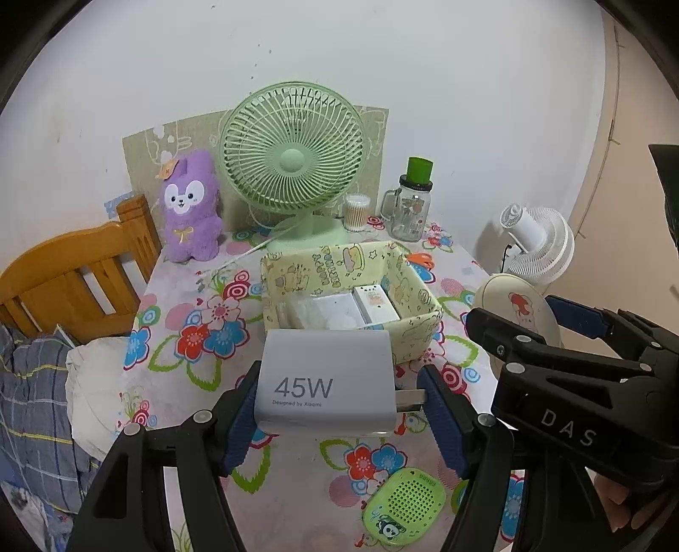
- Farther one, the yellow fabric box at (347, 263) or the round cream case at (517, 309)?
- the yellow fabric box
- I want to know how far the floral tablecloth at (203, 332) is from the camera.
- 357 millimetres
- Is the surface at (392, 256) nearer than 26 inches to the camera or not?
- yep
